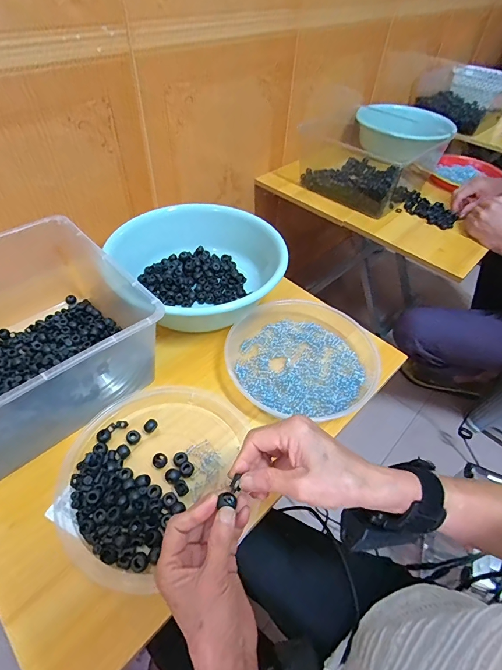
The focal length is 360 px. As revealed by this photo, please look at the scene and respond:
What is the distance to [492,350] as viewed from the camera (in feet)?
2.491

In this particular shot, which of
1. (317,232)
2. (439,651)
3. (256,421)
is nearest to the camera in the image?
(439,651)

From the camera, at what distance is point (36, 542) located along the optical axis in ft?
1.256

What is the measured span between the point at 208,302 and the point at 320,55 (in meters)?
0.861

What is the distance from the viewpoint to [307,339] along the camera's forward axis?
592mm

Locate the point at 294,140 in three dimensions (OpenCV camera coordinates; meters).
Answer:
(0.119, -0.527, 0.964)

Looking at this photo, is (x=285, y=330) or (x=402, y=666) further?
(x=285, y=330)

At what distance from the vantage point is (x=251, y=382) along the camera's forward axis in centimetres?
52.7

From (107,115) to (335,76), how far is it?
2.536 feet

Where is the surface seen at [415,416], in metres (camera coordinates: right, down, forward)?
(0.485, 0.241, 1.047)

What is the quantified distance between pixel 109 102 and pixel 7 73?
0.155m

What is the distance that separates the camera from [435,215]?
85.2cm

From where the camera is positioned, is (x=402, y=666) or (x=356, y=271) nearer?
(x=402, y=666)

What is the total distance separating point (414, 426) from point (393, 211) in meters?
0.604

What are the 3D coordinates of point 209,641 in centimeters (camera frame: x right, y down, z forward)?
(-2.9, 21.6, 25.1)

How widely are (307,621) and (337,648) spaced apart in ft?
0.134

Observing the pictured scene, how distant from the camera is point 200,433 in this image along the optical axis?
18.82 inches

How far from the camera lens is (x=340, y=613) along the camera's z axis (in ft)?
1.346

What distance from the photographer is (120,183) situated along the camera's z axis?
0.703 metres

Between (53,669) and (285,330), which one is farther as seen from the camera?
(285,330)

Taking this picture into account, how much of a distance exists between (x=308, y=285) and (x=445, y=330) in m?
0.650

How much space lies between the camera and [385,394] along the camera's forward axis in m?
1.078

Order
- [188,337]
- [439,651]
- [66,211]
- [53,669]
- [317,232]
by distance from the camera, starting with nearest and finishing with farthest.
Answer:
[439,651] → [53,669] → [188,337] → [66,211] → [317,232]
